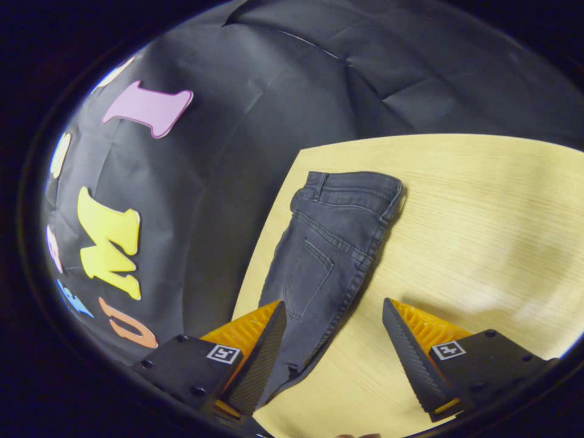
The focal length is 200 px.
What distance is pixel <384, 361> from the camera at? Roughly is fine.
13 centimeters

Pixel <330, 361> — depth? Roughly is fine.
18 centimeters

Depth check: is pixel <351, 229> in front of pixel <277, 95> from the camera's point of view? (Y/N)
Y

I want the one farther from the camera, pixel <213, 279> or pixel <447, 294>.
pixel <213, 279>

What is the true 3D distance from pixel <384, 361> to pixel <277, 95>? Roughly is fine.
69 centimeters

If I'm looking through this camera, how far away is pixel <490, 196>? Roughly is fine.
10 centimeters

